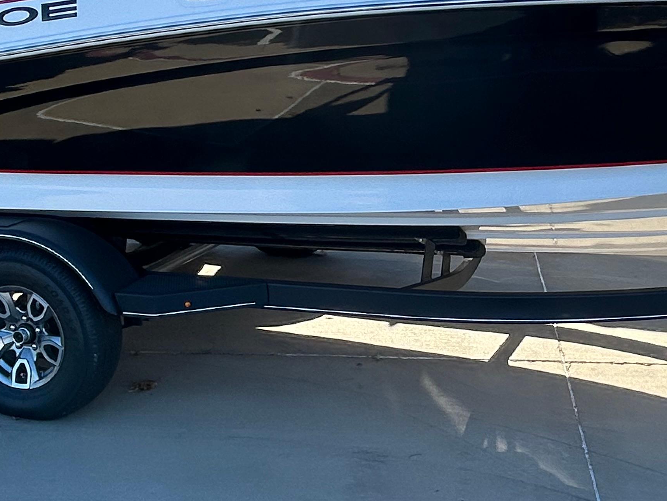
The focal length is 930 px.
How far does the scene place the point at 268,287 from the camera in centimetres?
353

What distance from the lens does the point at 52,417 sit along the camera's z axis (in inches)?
146

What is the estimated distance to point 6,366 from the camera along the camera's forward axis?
3.80 meters

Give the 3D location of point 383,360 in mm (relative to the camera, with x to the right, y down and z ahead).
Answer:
(226, 477, 4201)

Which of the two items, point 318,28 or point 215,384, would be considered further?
point 215,384

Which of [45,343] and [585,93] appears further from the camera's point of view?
[45,343]

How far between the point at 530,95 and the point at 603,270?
2637 mm

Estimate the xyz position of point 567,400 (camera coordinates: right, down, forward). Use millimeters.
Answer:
(925, 588, 3691)

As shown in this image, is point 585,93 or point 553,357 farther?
point 553,357

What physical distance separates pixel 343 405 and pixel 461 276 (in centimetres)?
68

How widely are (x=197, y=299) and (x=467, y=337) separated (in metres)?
1.48

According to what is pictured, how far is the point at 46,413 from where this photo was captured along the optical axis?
3.70 metres

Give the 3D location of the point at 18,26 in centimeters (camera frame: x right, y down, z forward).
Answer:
(-110, -79, 335)

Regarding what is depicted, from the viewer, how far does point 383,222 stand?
11.1 feet

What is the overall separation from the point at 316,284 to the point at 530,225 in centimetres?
81

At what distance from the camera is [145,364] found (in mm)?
4260

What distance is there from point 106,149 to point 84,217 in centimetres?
35

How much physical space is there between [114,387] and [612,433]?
6.58ft

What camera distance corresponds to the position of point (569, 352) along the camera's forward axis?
4216mm

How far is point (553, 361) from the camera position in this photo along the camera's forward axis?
412cm

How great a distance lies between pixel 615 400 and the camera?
3671mm
